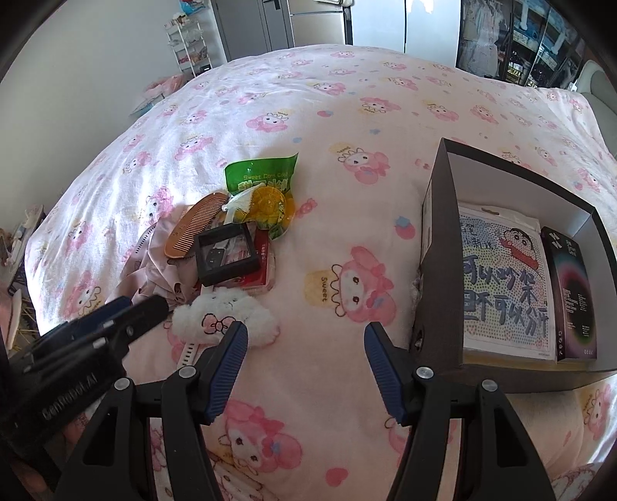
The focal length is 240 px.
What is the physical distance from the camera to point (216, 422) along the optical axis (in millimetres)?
163

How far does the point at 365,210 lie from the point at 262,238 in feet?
0.424

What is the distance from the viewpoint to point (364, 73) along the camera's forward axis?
1.631 feet

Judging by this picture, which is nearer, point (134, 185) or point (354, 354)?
point (354, 354)

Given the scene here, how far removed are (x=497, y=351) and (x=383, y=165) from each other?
278 mm

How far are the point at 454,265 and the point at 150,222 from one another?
382 millimetres

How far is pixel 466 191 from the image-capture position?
23.5cm

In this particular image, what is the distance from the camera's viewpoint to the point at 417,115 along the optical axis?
37.7 centimetres

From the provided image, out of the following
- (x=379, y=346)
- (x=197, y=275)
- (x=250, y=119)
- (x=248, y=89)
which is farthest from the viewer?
(x=248, y=89)

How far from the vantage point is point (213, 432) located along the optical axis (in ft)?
0.514

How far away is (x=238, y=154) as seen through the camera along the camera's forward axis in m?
0.354

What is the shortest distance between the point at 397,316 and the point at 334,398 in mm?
96

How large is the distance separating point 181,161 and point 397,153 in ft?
1.229

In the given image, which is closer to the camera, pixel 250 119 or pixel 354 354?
pixel 354 354

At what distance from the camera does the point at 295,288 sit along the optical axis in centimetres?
24.5

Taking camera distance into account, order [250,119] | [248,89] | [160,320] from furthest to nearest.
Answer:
[248,89] > [250,119] > [160,320]

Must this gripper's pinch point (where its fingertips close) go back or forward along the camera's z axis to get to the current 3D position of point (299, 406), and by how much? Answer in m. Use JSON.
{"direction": "forward", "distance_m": 0.046}

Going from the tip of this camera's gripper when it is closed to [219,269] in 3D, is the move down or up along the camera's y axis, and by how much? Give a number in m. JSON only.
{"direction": "up", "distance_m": 0.030}

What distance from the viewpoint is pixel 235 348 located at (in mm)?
95

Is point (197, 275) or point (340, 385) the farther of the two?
point (197, 275)

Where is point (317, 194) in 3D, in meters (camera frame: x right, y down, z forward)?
(0.015, -0.090, 0.297)

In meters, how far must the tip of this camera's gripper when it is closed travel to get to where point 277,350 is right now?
0.097

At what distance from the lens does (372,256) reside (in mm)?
248

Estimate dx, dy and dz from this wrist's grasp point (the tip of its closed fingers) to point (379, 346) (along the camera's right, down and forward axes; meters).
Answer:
(0.030, -0.002, -0.036)

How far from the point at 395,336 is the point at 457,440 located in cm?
12.5

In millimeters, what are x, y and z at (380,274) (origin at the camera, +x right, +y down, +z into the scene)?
(77, 11, 236)

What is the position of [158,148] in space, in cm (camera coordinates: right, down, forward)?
(-32.7, -25.5, 40.7)
